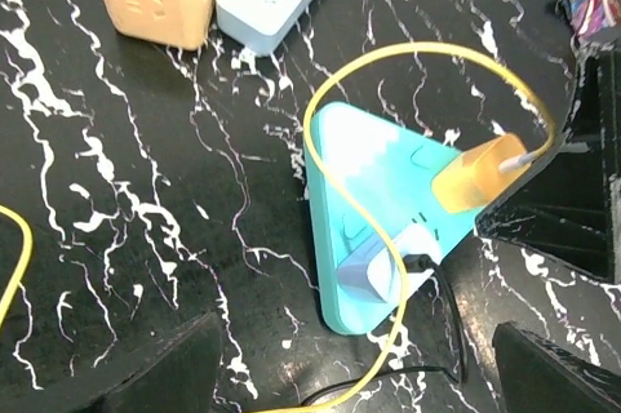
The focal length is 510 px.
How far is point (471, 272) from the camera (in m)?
0.350
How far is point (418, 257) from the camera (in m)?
0.240
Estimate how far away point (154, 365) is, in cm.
10.1
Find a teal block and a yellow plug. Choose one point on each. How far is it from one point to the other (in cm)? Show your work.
Teal block: pixel (384, 161), depth ≈ 29.9 cm
Yellow plug: pixel (473, 181), depth ≈ 28.7 cm
Gap in the image plane ≈ 5.2 cm
Depth gap = 29.9 - 28.7 = 1.2 cm
Straight-line distance = √(gap in the image plane² + depth gap²) = √(5.2² + 1.2²) = 5.3 cm
